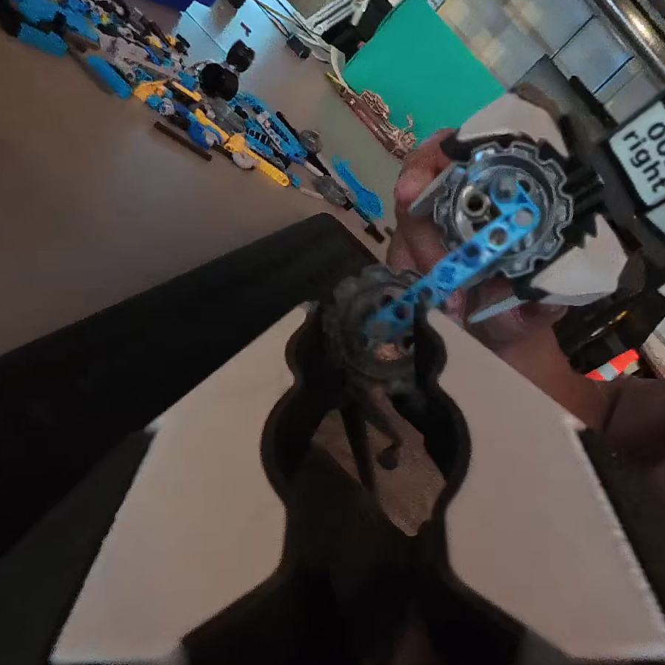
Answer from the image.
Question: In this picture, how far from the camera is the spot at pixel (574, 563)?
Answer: About 6.9 cm

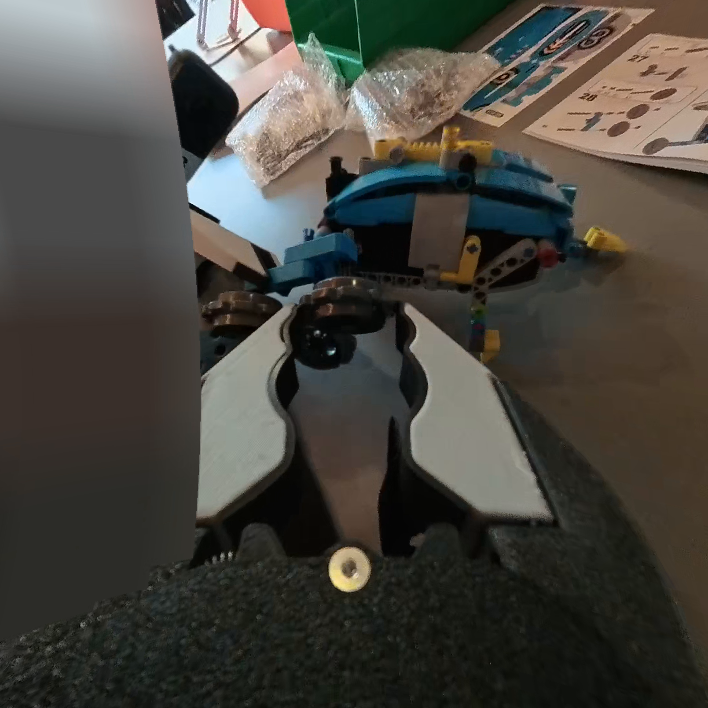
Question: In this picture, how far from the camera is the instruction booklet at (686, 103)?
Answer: About 23.4 cm

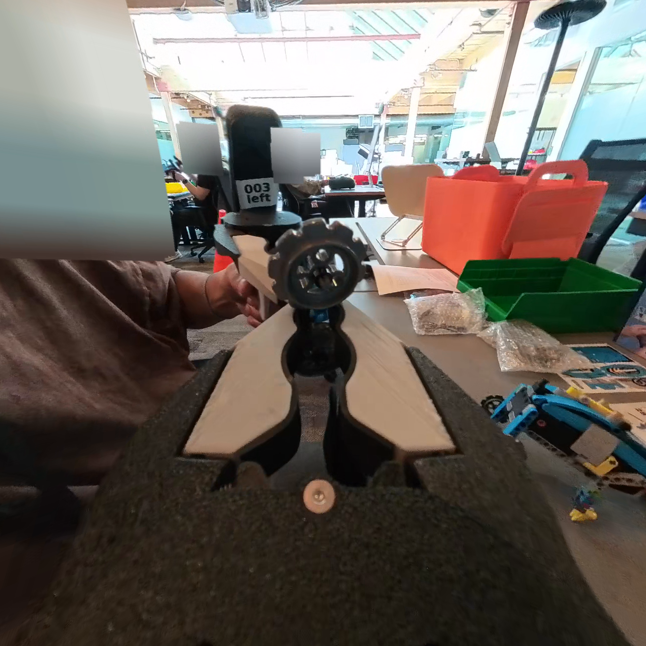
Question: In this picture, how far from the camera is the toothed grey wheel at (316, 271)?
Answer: About 10.5 cm

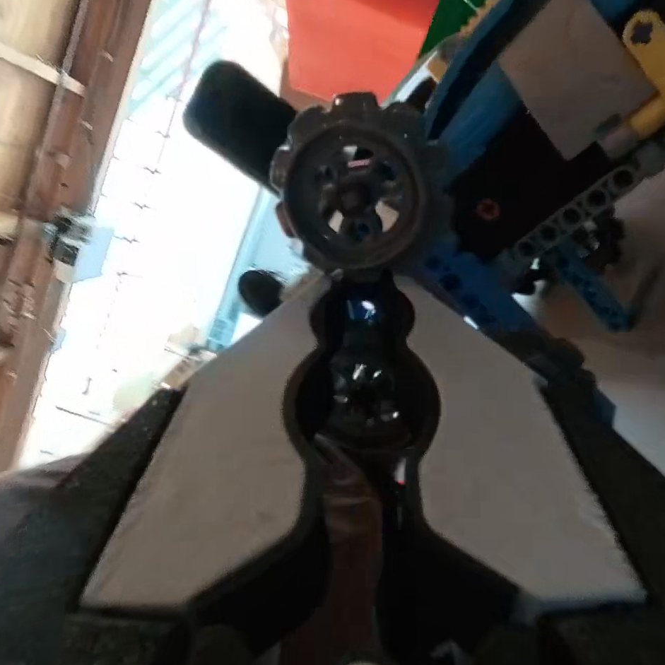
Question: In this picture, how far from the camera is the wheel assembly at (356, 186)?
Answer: About 11.8 cm

